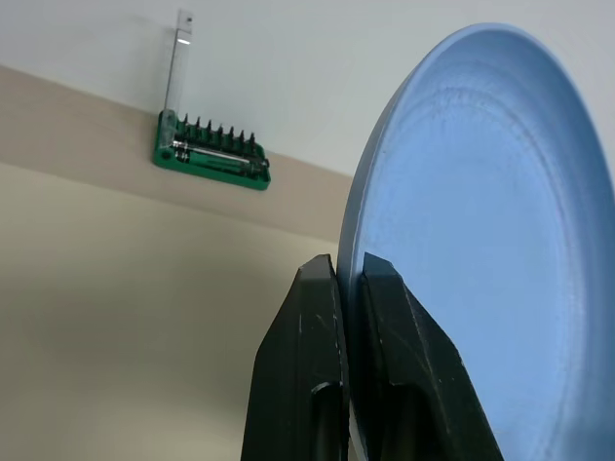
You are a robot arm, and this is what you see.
Q1. Where in the image do you see the tape, and how far from the camera (in cm)? Not visible? Then just say skip.
A1. skip

Q2. Camera-to-point (x=540, y=366) range? Give it in cm. Round it.
A2. 18 cm

Q3. What distance is point (x=536, y=344) from the camera at? Give it in cm. Round it.
A3. 18 cm

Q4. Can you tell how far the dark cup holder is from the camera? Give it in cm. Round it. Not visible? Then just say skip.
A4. skip

Q5. Find a green bit holder and give the pixel. Not visible? Then just say skip.
A5. (x=211, y=158)

